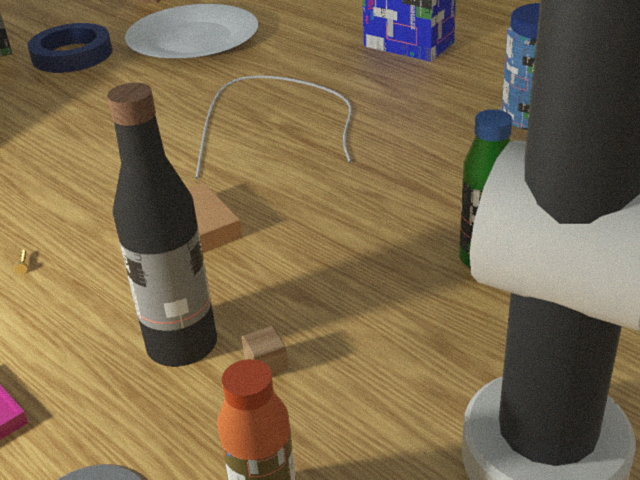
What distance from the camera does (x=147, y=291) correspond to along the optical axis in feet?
2.158

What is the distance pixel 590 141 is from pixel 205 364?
0.390m

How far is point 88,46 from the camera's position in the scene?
1.168 m

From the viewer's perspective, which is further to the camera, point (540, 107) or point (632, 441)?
point (632, 441)

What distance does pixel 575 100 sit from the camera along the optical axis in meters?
0.411

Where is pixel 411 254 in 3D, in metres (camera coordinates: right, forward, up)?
(0.085, 0.803, -0.013)

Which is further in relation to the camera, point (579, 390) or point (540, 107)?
point (579, 390)

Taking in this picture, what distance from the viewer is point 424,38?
3.644 feet

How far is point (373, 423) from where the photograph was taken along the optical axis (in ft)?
2.112

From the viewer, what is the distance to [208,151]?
975 mm

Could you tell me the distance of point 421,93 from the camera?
1057 millimetres

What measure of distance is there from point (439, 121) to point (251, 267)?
32.5 centimetres

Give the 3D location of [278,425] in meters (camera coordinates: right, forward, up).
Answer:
(-0.025, 0.530, -0.113)

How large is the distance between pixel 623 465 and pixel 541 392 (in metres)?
0.087

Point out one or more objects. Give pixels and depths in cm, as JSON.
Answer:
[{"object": "block", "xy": [266, 349], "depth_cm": 67.4}, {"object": "bottle", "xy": [159, 237], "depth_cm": 62.6}]

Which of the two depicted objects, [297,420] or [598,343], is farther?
[297,420]

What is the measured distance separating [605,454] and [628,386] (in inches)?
4.25

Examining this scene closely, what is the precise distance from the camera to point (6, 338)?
2.436ft
